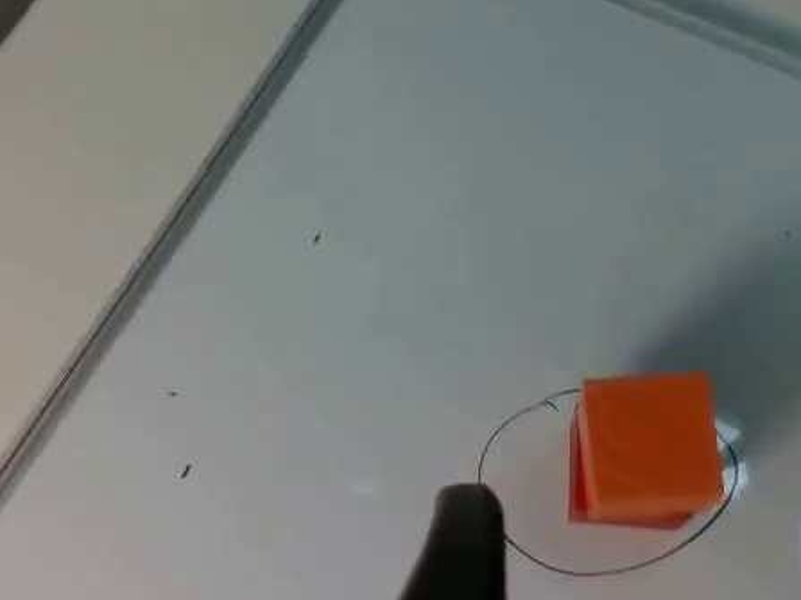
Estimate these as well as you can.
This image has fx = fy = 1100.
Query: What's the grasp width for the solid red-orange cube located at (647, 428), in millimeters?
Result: Approx. 54 mm.
